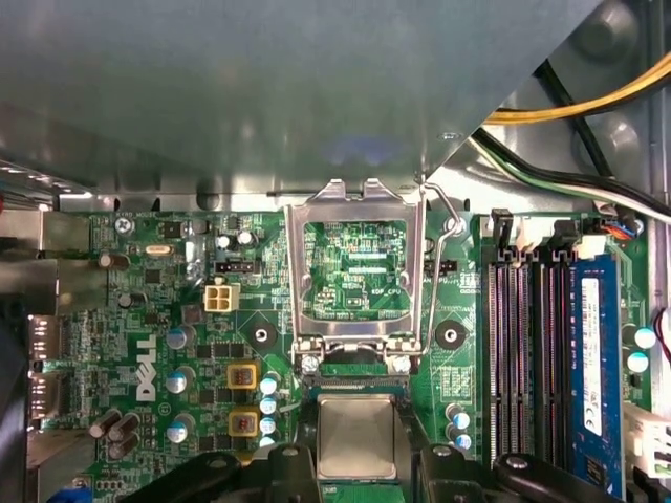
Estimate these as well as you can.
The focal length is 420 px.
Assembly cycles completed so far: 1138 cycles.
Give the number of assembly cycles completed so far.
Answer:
1138 cycles
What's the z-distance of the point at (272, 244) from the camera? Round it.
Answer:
Approx. 17cm
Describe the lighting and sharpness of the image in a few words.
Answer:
Bright and mostly clear, with some glare on metal.
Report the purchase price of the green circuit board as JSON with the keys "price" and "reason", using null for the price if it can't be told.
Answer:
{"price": null, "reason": "The photo doesn't show what the board cost."}
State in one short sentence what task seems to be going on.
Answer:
A gripper seems to be installing or removing a processor at the motherboard's open CPU socket.
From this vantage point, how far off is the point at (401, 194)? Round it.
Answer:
Approx. 17cm
